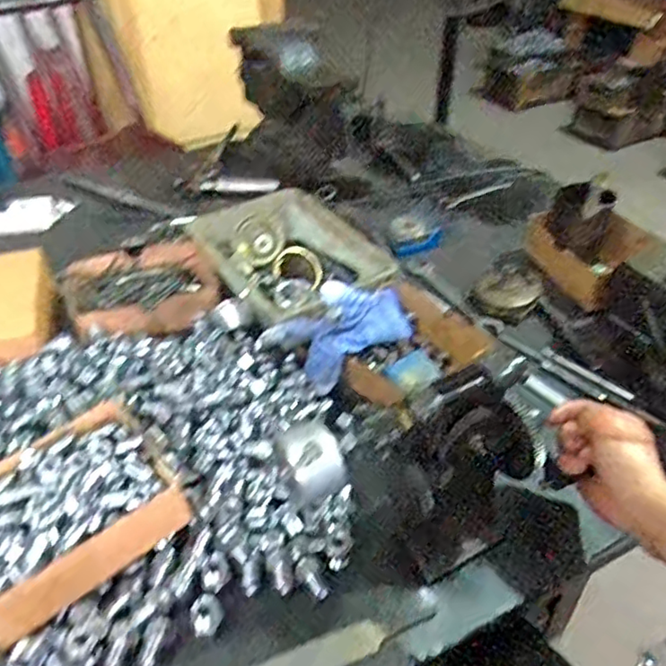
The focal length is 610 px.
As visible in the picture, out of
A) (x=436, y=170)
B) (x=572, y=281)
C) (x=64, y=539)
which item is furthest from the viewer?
(x=436, y=170)

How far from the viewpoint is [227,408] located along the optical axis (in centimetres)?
59.2

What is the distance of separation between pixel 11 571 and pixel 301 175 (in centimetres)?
93.4

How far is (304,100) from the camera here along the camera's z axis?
115.5 cm

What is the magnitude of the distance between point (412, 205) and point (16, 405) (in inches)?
27.05

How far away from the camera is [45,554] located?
413mm

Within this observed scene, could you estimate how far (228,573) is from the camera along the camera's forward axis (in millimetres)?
482

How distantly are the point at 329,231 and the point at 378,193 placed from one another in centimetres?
28.9

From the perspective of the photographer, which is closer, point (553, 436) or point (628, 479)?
point (628, 479)

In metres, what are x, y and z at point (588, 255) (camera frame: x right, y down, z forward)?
(0.334, -0.101, 0.798)

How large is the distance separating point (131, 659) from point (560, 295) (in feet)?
2.044

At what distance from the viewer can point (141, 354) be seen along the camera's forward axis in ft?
2.079

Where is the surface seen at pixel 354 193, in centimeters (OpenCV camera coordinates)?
(3.9, -25.7, 112.4)

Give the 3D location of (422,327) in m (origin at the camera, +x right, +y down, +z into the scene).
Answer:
(0.107, -0.007, 0.728)

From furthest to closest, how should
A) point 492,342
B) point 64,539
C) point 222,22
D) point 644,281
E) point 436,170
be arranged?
point 222,22 → point 436,170 → point 492,342 → point 644,281 → point 64,539

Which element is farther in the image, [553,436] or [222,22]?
[222,22]

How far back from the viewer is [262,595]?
480mm

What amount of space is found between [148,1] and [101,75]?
366 millimetres

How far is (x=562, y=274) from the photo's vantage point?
83.2 cm

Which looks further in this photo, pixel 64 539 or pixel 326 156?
pixel 326 156

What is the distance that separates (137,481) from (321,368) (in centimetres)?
24.8

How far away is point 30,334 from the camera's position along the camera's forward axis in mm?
658

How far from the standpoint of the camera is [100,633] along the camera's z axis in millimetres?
448
